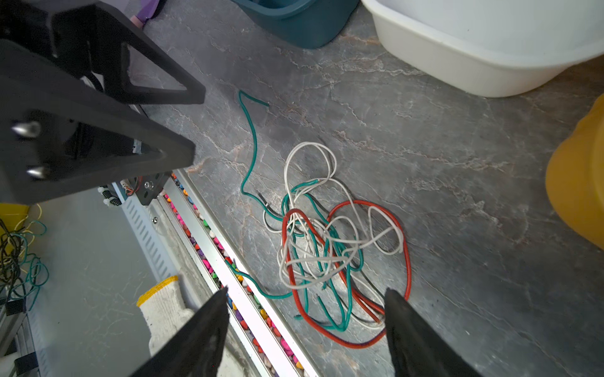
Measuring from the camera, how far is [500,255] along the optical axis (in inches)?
6.14

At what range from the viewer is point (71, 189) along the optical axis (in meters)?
0.11

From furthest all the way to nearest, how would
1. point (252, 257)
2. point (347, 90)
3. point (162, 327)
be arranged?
1. point (162, 327)
2. point (252, 257)
3. point (347, 90)

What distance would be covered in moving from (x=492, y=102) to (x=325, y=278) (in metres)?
0.20

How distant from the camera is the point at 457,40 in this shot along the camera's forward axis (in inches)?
4.83

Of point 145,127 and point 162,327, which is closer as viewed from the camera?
point 145,127

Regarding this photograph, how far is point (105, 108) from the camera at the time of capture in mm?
99

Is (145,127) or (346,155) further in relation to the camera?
(346,155)

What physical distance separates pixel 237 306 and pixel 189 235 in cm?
11.6

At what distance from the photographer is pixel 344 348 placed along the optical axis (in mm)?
194

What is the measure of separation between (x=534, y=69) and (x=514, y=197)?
0.09 metres

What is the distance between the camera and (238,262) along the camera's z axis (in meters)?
0.26

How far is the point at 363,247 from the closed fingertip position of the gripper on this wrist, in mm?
115

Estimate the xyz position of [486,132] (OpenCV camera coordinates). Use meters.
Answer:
(0.142, -0.036, 0.166)

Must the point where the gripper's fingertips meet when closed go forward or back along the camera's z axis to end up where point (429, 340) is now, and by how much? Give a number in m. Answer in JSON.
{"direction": "back", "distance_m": 0.036}

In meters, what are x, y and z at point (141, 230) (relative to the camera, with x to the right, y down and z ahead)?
(-0.256, 0.073, 0.330)

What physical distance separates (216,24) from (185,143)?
0.878 ft

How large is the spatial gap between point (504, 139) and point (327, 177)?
141 mm

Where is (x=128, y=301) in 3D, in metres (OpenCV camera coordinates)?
(-0.271, 0.173, 0.324)

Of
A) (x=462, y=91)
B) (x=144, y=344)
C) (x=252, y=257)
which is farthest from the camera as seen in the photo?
(x=144, y=344)

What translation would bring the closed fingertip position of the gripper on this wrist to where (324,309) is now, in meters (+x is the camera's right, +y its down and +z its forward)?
(0.019, 0.066, 0.109)

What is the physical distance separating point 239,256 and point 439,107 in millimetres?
254

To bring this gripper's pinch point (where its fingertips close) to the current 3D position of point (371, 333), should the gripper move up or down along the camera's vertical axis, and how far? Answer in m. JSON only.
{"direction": "down", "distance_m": 0.074}

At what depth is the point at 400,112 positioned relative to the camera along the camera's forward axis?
193 millimetres

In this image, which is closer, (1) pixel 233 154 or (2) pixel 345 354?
(2) pixel 345 354

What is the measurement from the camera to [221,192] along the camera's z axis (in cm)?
27.3

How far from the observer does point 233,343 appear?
0.24m
